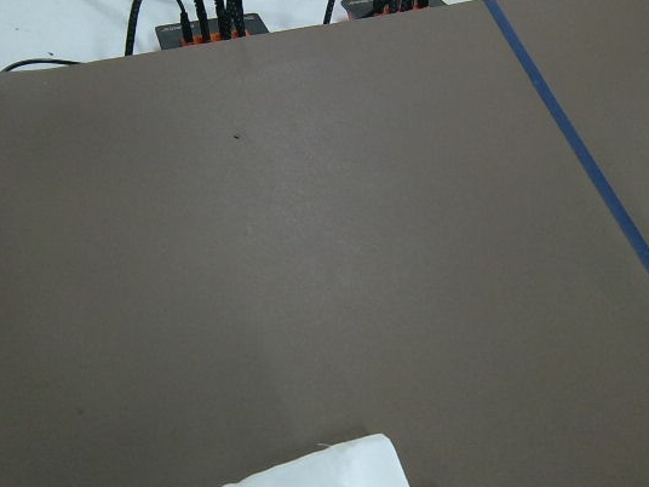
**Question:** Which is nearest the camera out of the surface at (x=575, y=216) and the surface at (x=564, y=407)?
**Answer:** The surface at (x=564, y=407).

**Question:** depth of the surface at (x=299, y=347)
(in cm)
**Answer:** 28.6 cm.

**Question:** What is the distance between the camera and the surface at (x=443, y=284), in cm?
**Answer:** 31.2 cm.

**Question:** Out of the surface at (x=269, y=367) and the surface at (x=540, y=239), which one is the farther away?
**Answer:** The surface at (x=540, y=239).

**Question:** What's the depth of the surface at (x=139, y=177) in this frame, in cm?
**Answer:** 32.1 cm.

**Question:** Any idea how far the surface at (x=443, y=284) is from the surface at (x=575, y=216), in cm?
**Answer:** 10.1 cm.

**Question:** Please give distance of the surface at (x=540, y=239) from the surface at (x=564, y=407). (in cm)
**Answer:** 9.9 cm.

